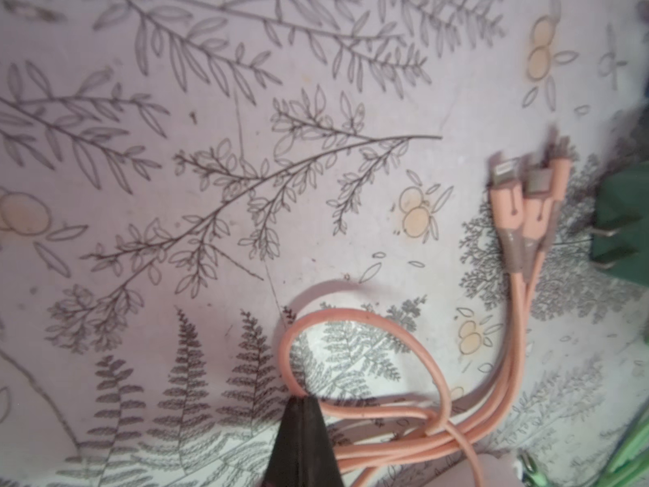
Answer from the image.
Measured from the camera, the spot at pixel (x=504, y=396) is 12.6 cm away.
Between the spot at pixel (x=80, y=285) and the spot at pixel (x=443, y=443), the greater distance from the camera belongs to the spot at pixel (x=443, y=443).
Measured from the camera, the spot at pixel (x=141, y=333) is 7.0 cm away.
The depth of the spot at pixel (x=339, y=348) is 9.5 cm.
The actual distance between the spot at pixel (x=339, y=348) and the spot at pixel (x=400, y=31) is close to 9.0 cm.
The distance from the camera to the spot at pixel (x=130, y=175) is 6.2 cm.
